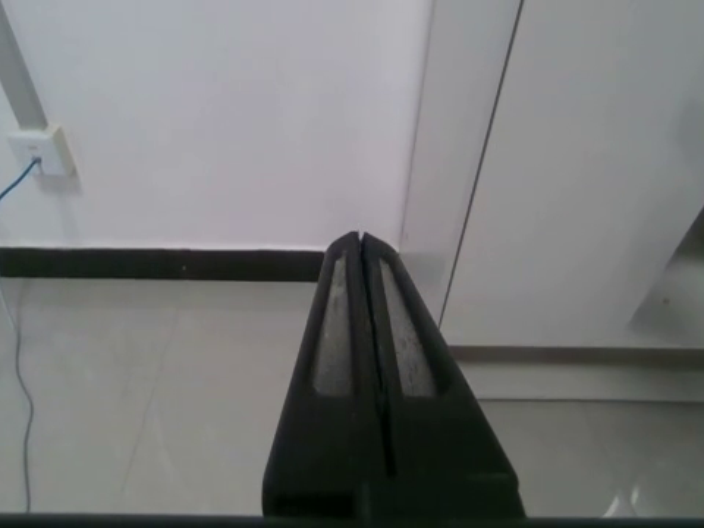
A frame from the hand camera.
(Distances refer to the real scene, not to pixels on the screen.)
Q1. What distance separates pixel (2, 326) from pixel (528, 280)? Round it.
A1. 74 cm

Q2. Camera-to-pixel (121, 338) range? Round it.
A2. 69 cm

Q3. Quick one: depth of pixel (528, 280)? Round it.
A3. 52 cm

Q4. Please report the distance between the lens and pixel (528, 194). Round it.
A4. 44 cm

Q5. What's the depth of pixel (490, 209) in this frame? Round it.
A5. 45 cm

